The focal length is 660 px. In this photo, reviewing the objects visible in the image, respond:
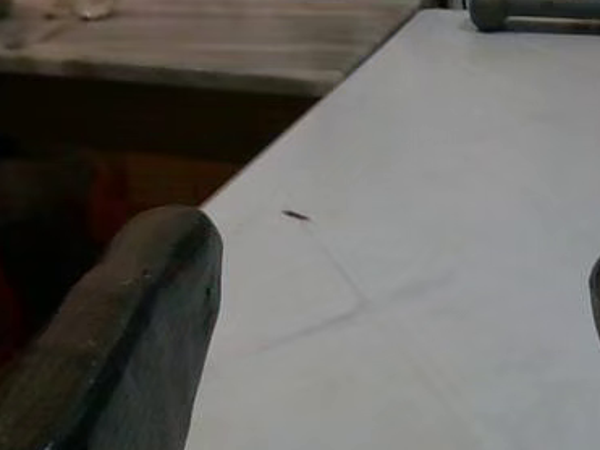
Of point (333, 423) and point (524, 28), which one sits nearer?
point (333, 423)

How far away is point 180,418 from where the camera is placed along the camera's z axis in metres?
0.087

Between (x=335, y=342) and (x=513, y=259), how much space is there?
8.9cm

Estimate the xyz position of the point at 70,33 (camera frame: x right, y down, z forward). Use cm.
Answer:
(-22.0, -18.6, 66.1)

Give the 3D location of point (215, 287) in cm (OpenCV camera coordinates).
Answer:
(-1.3, 0.9, 10.3)

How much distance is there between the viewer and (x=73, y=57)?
578 mm

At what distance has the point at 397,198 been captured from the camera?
311 millimetres

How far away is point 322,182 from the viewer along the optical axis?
1.087ft

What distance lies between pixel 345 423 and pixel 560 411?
62mm

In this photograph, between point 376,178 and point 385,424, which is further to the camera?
point 376,178

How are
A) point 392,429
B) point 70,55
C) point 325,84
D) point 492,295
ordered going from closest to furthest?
point 392,429, point 492,295, point 325,84, point 70,55

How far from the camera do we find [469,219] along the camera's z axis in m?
0.289

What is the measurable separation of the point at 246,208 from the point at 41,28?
48.6 centimetres

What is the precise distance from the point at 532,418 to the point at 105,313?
14.7cm

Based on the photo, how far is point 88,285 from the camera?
3.08 inches

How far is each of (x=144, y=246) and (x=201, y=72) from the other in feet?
1.544

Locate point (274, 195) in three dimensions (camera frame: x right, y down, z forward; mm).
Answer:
(-12, -14, 318)

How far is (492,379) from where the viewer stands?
0.643ft

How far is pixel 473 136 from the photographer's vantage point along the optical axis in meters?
0.383

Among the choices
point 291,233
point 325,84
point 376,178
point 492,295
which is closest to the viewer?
point 492,295

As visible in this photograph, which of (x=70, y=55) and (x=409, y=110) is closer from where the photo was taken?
(x=409, y=110)

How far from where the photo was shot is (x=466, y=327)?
218 millimetres

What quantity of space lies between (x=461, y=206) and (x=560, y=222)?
0.045 meters
